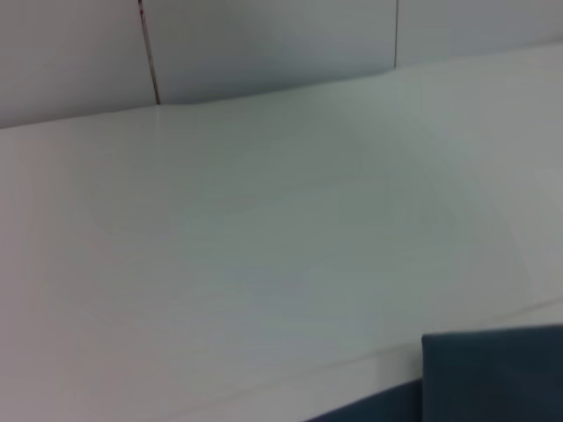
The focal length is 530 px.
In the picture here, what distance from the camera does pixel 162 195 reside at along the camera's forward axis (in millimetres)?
551

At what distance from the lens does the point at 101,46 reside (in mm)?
746

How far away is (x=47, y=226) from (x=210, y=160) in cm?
19.3

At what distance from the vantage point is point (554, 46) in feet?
3.179

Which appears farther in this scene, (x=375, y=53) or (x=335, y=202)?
(x=375, y=53)

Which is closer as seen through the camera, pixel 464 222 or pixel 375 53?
pixel 464 222

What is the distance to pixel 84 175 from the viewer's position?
608mm

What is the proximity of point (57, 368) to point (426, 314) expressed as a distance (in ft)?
0.799

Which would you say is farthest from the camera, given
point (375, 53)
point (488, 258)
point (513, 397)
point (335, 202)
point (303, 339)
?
point (375, 53)

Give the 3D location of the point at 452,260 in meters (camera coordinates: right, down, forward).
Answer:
(0.136, 0.035, 0.416)

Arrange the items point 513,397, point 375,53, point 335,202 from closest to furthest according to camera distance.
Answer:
point 513,397
point 335,202
point 375,53

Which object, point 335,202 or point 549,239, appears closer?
point 549,239

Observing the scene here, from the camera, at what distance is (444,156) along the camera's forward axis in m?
0.587

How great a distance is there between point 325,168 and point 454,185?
5.24 inches

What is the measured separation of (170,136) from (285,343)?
0.417 m

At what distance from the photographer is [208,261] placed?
0.439m

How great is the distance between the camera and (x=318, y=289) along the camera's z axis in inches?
15.56

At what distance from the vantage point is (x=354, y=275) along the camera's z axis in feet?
1.336

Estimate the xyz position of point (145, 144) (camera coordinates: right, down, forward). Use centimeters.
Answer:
(-16.4, -8.9, 67.8)

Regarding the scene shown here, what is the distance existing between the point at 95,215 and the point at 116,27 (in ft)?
1.117

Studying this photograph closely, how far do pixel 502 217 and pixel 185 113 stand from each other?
46.8cm

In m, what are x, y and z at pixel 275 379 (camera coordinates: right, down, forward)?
(0.000, 0.099, 0.323)

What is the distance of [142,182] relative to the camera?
0.582 meters
